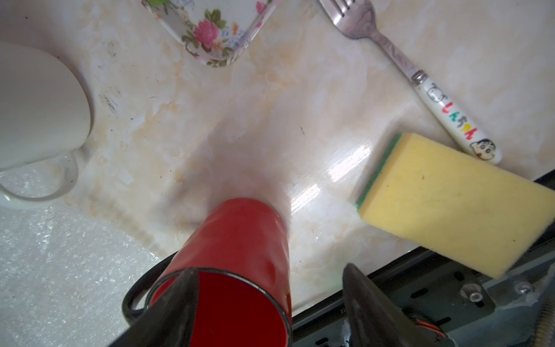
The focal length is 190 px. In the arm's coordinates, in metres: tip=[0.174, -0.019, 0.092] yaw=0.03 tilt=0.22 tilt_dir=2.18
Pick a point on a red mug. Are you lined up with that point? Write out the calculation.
Red mug: pixel (240, 240)
Going straight down, the gripper lands at: (284, 198)
Offset right in the picture ~ -0.025 m
Offset up in the picture ~ -0.004 m
Picture right, in the arm's axes = (cos(yaw), sin(yaw)) = (cos(0.03), sin(0.03)) = (1.000, 0.030)
Picture up, in the arm's axes = (-sin(yaw), cos(yaw)) = (-0.030, 1.000)
Move = offset right * picture right + offset up * picture up = -0.025 * (1.000, 0.030) + (-0.004) * (-0.030, 1.000) = (-0.025, -0.005) m
Goal = tip + move = (0.174, -0.019) + (-0.025, -0.005) = (0.149, -0.024) m
Length of the move = sqrt((-0.025)**2 + (-0.005)**2) = 0.025 m
Lined up (within 0.02 m)? 0.025 >= 0.02, so no
